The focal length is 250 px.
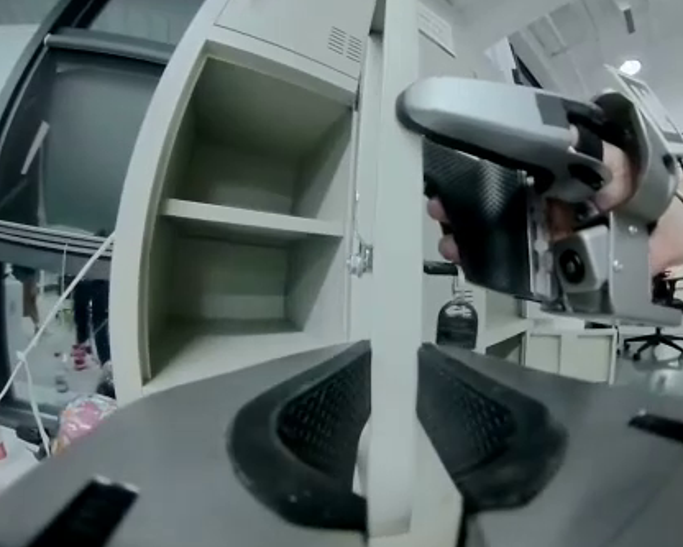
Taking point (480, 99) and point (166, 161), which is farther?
point (166, 161)

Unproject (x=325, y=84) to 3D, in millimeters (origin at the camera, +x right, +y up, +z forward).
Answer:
(-35, 292, 321)

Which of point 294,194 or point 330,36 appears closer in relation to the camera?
point 330,36

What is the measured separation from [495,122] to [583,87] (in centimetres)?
694.7

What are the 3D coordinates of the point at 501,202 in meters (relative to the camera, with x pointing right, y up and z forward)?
(0.091, 0.038, 0.118)

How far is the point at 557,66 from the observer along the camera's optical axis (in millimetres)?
2586

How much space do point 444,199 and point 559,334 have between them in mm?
739

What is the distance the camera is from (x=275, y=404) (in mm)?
76

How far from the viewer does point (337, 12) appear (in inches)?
12.17

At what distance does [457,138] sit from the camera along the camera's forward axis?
0.086 m

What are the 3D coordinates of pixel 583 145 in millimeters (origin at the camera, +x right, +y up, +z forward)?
(104, 52, 66)

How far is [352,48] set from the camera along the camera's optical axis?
32.9 cm

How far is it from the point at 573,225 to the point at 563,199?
20 mm

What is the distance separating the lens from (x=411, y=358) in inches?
4.51

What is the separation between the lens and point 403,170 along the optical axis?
10.6 cm

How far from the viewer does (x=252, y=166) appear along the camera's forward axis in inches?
25.10

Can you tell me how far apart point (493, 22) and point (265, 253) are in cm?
186.0

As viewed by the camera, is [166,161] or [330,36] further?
[330,36]

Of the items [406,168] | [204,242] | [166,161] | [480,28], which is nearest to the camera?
[406,168]

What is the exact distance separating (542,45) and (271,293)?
567.2 centimetres

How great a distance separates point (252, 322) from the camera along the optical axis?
0.643m

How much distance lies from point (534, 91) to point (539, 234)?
8.6 cm

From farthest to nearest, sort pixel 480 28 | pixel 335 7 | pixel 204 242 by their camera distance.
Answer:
pixel 480 28
pixel 204 242
pixel 335 7
